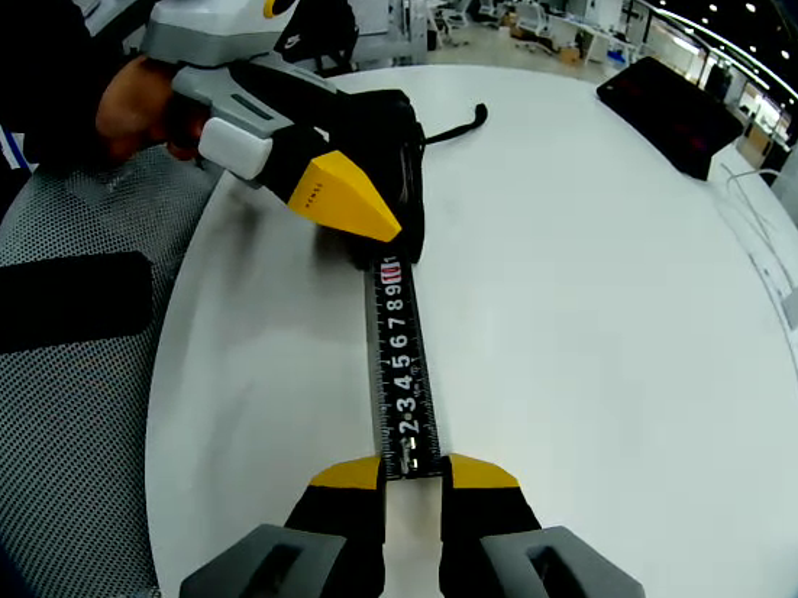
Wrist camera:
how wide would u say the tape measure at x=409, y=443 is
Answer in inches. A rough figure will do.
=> Around 1 inch.
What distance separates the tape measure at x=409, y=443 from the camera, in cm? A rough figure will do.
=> Around 11 centimetres.
